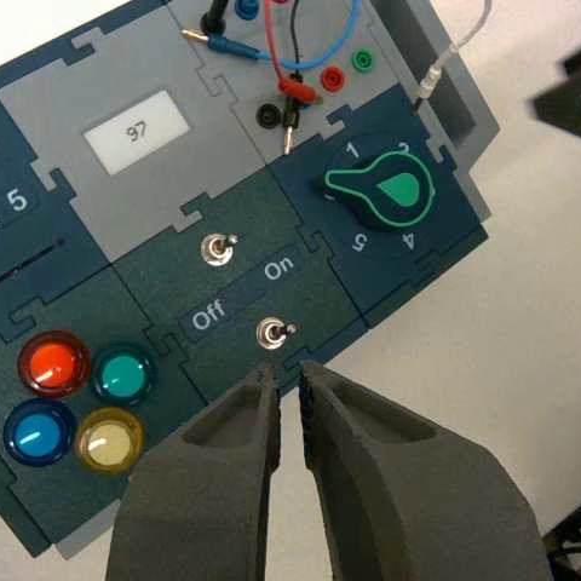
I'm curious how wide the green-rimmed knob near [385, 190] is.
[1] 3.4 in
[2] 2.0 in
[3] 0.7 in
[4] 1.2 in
2
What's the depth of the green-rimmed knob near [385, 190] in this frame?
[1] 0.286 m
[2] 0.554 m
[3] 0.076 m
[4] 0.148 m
1
